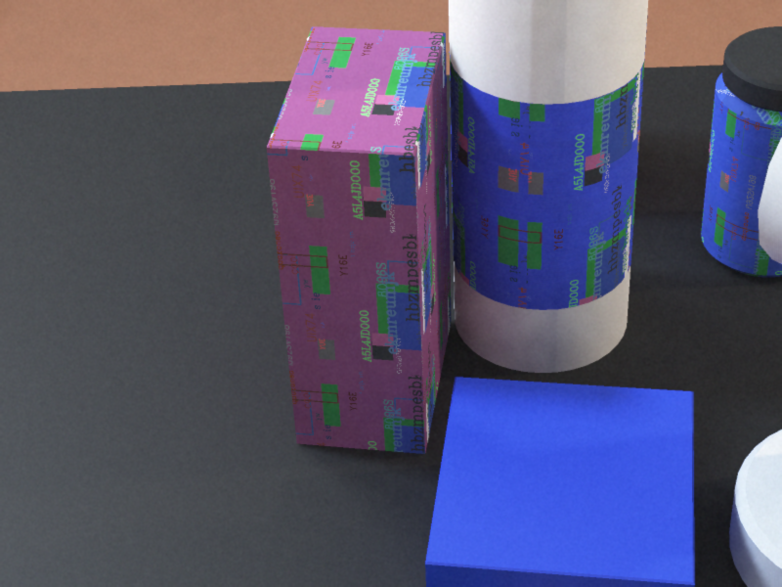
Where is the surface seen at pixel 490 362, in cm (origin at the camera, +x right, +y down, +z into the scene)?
(4.9, 3.4, 81.9)

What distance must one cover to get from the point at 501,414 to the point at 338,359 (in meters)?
0.080

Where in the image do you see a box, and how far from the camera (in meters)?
(564, 487), 0.676 meters

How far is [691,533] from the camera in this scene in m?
0.653

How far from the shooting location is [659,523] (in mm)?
658

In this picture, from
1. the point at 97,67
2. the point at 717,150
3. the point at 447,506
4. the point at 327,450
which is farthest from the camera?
the point at 97,67

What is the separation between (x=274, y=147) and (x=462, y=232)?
0.144 m

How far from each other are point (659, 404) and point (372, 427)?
0.135m

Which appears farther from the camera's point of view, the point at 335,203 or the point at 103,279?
the point at 103,279

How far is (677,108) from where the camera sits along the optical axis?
992mm

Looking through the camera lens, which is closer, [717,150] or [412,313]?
[412,313]

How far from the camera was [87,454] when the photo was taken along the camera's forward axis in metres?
0.779

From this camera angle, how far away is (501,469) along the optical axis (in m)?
0.685

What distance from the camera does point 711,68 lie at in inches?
40.36

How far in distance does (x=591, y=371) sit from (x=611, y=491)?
14.5 centimetres

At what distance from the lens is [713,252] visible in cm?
86.8

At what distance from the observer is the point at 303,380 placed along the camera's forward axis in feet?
2.468

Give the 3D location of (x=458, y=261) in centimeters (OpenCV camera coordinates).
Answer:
(3.3, -1.5, 80.6)
